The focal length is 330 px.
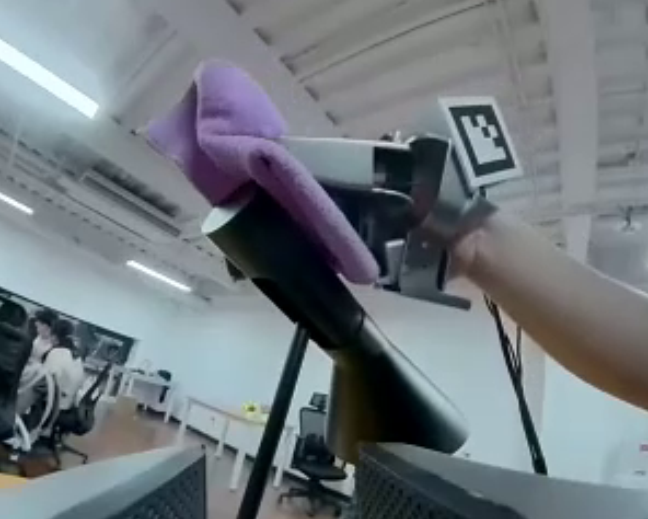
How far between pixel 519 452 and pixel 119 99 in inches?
182.91

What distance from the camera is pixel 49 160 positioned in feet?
9.827

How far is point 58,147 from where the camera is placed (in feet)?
9.396

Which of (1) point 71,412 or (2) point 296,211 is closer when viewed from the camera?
(2) point 296,211

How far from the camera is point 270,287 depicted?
19.1cm

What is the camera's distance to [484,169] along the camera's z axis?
21.4cm

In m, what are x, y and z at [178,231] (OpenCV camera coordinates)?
(-1.840, -0.374, 3.939)

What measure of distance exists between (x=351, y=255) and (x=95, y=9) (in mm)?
2576

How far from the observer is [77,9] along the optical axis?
4.996ft

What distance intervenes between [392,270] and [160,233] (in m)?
4.200

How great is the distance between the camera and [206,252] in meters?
4.551

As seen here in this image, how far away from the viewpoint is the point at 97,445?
8.276 feet

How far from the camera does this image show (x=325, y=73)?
1967mm

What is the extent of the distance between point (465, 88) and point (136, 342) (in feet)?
16.764

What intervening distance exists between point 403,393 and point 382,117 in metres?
2.295

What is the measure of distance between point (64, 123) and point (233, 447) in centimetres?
426.8

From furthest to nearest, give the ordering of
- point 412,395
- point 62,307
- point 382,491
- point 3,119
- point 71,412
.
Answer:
1. point 62,307
2. point 3,119
3. point 71,412
4. point 412,395
5. point 382,491

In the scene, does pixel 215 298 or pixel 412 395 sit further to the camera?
pixel 215 298

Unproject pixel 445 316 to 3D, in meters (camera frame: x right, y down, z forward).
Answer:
(1.337, 0.615, 3.533)

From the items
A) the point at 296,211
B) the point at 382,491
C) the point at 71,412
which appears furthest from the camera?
the point at 71,412

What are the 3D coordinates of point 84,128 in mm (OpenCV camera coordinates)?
(-2043, -1170, 2329)

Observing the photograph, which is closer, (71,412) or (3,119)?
(71,412)

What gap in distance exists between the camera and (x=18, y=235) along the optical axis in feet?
11.838
